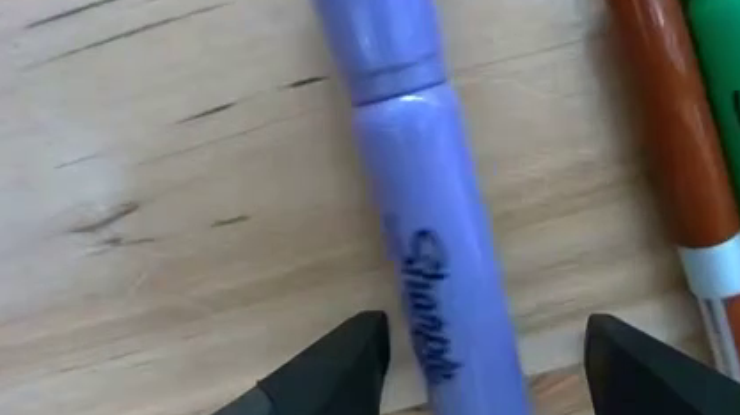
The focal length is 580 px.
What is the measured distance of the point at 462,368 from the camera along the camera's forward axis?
89 mm

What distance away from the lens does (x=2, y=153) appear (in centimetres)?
9.8

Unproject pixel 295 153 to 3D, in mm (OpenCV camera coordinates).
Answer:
(-12, -9, 96)

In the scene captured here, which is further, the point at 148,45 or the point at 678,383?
the point at 148,45

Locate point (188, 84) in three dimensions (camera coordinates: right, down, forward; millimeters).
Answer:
(-27, -19, 94)

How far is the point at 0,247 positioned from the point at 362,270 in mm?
60

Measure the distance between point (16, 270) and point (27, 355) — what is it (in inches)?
0.64

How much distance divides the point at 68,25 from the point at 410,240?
6.0 cm

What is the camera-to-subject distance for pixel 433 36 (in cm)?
8.1

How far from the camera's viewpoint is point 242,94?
94mm

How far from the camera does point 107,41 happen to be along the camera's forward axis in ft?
0.305

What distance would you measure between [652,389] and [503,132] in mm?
46

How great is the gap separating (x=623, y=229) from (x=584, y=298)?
0.015 metres

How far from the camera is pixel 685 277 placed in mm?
99

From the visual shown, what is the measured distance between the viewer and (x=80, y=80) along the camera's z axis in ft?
0.311

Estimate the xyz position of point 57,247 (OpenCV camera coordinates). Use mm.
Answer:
(-51, 7, 102)

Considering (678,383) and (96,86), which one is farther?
(96,86)

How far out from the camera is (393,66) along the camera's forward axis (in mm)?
79

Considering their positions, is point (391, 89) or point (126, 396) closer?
point (391, 89)

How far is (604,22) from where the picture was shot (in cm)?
8.9

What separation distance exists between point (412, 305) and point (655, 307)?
4.8 cm
